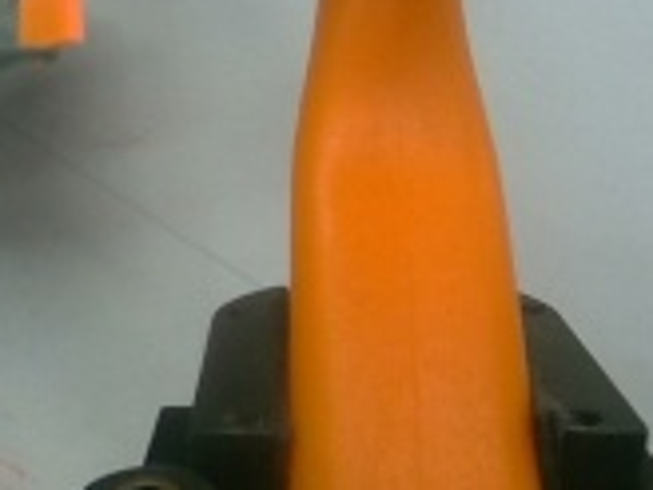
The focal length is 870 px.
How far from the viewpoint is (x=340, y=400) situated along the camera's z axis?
0.08 metres

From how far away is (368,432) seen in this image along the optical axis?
7.9 cm

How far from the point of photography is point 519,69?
1.013ft

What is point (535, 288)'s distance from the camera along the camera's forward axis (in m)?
0.24

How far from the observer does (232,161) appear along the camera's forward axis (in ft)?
1.01

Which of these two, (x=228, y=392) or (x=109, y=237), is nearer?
(x=228, y=392)

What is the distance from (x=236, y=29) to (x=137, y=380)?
17.7cm

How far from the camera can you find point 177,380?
0.24 m

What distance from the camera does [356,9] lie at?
0.11 meters

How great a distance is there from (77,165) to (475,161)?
0.836 feet

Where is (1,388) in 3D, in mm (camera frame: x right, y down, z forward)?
(-98, 43, 255)

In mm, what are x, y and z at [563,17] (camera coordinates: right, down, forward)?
(86, -82, 324)

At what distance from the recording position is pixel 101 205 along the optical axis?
306mm

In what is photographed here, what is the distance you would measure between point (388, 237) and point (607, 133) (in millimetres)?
207

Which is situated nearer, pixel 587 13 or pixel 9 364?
pixel 9 364

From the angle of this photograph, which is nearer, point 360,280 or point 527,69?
point 360,280

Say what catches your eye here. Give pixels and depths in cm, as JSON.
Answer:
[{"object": "brush handle", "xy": [416, 233], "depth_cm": 9.1}]
